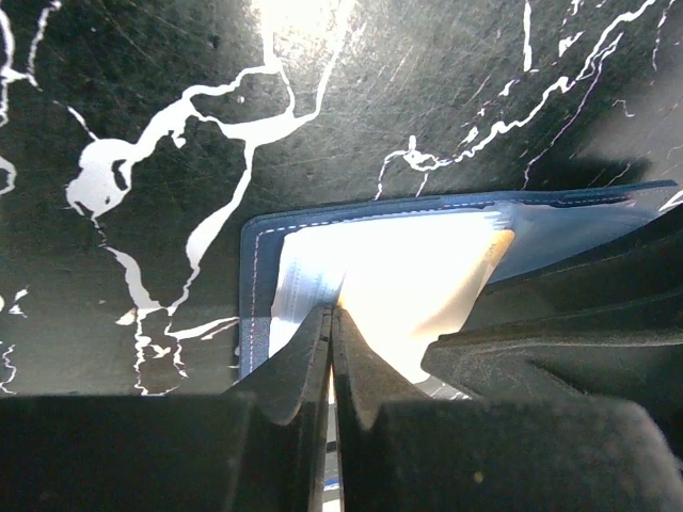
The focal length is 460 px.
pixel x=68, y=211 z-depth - 96 mm
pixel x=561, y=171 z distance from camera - 149 mm
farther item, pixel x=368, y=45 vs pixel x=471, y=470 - Pixel x=368, y=45
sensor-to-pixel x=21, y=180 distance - 87 mm
